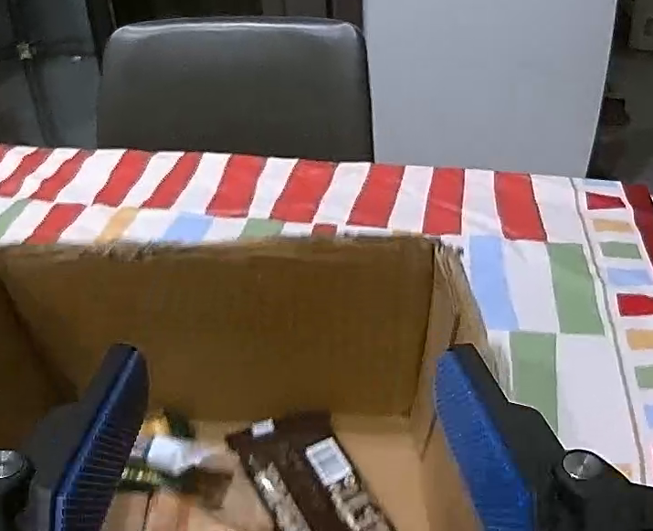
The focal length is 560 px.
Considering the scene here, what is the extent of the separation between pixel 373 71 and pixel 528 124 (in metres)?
0.41

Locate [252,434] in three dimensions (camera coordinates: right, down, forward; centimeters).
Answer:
(-4.1, 9.7, 30.9)

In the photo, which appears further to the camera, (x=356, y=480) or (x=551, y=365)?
(x=551, y=365)

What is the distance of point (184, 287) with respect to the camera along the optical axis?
26.3 cm

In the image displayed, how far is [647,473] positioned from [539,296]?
171mm

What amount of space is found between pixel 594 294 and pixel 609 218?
113mm

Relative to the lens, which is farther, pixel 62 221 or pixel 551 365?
pixel 62 221

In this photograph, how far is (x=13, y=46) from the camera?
1534mm

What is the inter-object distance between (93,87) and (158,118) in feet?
3.67

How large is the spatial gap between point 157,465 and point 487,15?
1.17 meters

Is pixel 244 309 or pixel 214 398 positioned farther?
pixel 214 398

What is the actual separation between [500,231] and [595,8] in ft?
3.01

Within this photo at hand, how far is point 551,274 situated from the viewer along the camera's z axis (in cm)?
44.4

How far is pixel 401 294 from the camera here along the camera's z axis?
26.8 cm

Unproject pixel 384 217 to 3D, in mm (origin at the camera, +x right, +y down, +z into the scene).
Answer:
(54, -43, 513)

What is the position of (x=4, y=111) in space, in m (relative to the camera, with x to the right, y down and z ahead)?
(-1.152, -0.526, 1.724)

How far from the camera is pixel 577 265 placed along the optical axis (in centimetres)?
44.9

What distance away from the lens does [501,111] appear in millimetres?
1293

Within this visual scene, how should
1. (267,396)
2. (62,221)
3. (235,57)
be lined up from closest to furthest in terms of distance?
1. (267,396)
2. (62,221)
3. (235,57)

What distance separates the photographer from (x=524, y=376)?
14.56 inches

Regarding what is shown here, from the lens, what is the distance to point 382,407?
0.33m

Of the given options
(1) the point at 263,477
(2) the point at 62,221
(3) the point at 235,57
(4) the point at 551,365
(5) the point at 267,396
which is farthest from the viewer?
(3) the point at 235,57

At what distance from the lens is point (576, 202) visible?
0.52m
